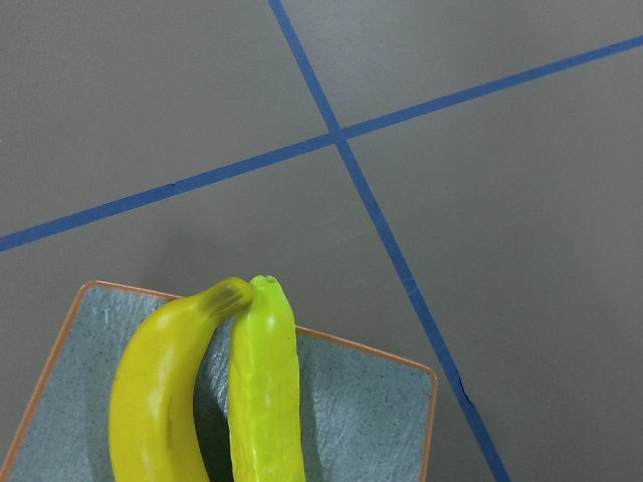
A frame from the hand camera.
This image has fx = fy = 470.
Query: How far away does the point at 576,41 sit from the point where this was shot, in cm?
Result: 44.7
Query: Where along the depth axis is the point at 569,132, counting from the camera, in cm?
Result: 41.5
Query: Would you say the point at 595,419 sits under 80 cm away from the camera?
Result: yes
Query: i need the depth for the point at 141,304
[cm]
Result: 26.0
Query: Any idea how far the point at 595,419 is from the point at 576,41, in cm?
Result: 34.3
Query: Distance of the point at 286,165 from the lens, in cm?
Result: 36.6
